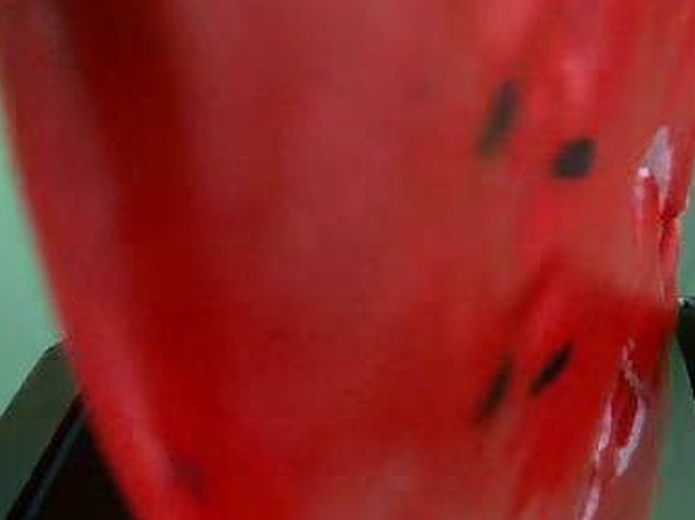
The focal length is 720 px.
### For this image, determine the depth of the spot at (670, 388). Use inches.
4 inches

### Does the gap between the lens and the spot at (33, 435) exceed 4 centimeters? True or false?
true

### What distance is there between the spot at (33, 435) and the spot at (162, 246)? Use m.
0.02 meters

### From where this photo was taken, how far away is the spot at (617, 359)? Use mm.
90 millimeters

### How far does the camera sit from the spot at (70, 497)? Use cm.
7 centimeters

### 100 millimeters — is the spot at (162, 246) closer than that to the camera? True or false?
true

